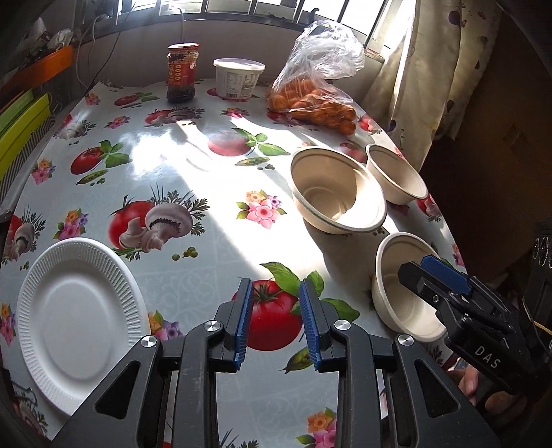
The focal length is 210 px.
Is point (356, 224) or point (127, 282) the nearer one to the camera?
point (127, 282)

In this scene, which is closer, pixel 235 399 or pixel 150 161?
pixel 235 399

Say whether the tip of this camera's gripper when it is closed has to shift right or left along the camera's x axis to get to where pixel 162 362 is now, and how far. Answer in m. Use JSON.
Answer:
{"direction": "left", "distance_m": 0.041}

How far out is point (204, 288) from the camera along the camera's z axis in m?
0.180

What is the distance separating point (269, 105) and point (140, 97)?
0.327m

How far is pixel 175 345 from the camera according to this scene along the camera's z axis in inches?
2.62

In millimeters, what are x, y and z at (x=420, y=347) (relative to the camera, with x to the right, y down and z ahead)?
(54, 43, 56)

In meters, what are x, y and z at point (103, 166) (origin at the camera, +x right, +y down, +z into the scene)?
(-0.252, -0.096, 0.226)

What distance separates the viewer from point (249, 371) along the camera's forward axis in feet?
0.487

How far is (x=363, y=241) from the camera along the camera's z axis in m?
0.256

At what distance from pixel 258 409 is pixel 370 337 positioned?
13.3 cm

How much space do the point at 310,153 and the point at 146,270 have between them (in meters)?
0.229

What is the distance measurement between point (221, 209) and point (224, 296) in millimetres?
99

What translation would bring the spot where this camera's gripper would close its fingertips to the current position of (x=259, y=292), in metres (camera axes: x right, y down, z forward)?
(-0.013, 0.021, 0.061)

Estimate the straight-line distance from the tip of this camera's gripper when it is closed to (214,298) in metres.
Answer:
0.075

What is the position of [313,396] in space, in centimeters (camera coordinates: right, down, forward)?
(3.5, 14.6, 14.4)

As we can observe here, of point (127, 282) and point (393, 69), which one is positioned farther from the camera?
point (393, 69)

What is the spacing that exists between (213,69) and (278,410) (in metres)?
0.748

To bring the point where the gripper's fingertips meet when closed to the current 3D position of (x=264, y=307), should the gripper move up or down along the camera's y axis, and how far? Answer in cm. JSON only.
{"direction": "down", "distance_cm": 3.4}

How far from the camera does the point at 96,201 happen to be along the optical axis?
7.68 inches

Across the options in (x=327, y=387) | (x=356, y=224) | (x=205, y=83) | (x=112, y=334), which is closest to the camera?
(x=112, y=334)

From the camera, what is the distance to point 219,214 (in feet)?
0.748

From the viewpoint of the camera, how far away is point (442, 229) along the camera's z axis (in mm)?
320

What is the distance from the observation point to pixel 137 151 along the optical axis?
0.255 metres

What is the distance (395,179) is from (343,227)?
0.786 feet

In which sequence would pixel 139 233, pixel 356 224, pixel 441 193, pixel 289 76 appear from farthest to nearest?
pixel 441 193 → pixel 289 76 → pixel 356 224 → pixel 139 233

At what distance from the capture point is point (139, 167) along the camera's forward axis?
0.240 m
